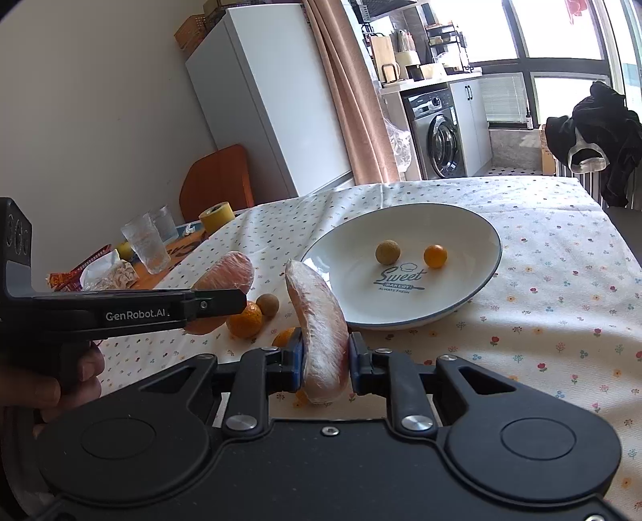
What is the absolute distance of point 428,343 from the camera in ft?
0.734

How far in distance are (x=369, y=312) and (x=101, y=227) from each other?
4.443ft

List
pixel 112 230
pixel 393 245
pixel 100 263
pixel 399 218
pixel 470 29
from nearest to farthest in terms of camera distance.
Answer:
1. pixel 393 245
2. pixel 399 218
3. pixel 100 263
4. pixel 112 230
5. pixel 470 29

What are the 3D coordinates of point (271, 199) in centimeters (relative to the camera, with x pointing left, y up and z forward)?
(24.9, 28.1, 125.8)

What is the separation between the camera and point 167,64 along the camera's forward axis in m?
1.078

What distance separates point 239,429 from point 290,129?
3.795ft

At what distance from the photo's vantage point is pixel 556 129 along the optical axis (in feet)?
2.560

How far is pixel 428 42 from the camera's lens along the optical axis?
2.070 m

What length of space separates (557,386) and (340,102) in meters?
1.282

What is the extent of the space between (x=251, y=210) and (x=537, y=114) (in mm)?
2591

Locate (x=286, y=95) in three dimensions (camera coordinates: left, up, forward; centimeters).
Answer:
(16.5, 65.3, 101.3)

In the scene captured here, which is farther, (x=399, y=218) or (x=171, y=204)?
(x=171, y=204)

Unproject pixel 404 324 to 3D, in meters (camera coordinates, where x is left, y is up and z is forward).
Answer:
(-0.052, -0.042, 0.201)

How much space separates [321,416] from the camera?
19.7cm

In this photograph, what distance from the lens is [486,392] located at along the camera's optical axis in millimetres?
70

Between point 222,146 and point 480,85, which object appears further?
point 480,85

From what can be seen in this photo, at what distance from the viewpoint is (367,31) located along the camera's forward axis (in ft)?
4.311

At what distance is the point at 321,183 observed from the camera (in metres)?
1.212

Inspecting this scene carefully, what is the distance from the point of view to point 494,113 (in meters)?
2.181

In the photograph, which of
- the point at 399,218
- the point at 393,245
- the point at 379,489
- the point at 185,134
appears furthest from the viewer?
the point at 185,134

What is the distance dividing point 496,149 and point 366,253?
269.6cm

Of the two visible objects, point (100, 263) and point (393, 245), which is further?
point (100, 263)

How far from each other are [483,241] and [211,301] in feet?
0.797
